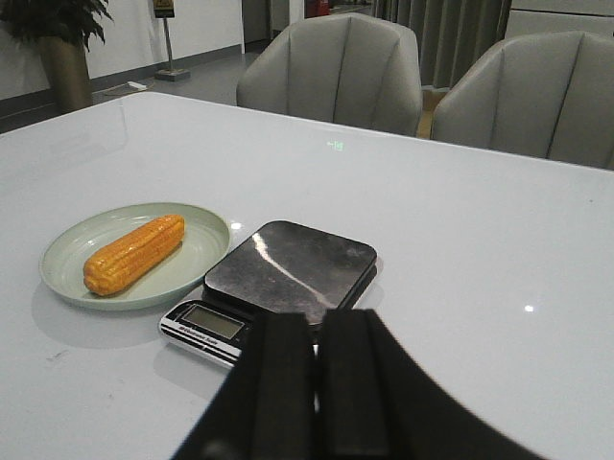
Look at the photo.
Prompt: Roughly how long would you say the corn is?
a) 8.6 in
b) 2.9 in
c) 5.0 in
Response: c

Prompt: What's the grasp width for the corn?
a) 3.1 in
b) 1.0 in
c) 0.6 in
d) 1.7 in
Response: d

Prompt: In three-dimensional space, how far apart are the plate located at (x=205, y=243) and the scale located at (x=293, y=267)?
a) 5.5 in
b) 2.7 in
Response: a

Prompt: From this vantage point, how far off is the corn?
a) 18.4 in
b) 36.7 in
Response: a

